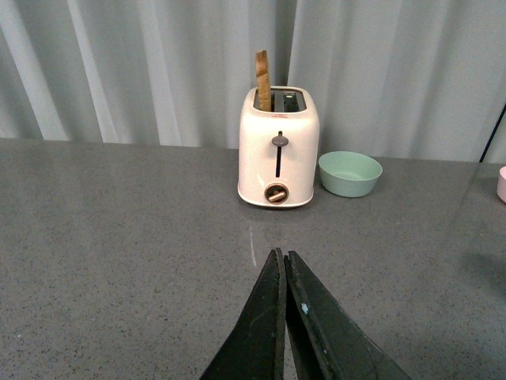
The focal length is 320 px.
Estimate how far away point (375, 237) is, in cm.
49.7
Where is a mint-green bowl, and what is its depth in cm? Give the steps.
Pixel: (356, 170)
Opposite edges: (320, 174), (380, 174)
Apparent span = 380 - 320 = 60 px
Physical span ~ 11.3 cm
Depth = focal length * physical span / apparent span = 320 * 11.3 / 60 = 60.3 cm
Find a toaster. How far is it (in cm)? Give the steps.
Pixel: (278, 138)
Opposite edges: (239, 145), (317, 148)
Apparent span = sqrt((317 - 239)**2 + (148 - 145)**2) = 78 px
Physical span ~ 12.2 cm
Depth = focal length * physical span / apparent span = 320 * 12.2 / 78 = 50.1 cm
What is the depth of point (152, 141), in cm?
80.1
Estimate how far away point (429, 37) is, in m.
0.61
